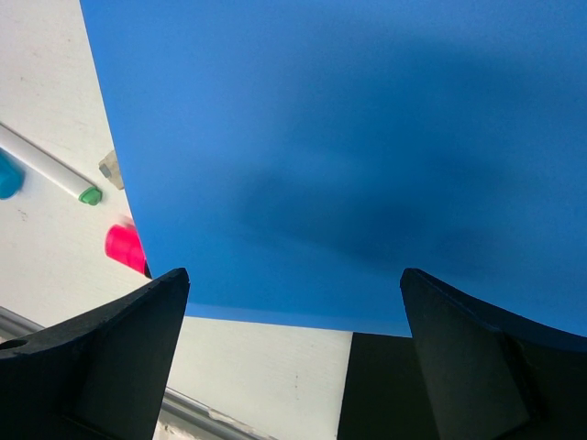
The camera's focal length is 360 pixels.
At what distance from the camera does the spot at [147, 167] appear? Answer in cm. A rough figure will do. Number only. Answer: 19
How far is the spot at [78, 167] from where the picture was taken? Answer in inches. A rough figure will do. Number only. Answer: 9
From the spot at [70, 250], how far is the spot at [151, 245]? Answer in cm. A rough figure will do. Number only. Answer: 11
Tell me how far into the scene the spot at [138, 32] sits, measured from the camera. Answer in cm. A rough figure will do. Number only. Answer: 16
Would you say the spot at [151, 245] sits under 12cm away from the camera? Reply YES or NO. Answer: NO.
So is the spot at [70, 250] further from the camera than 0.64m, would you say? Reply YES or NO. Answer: NO.
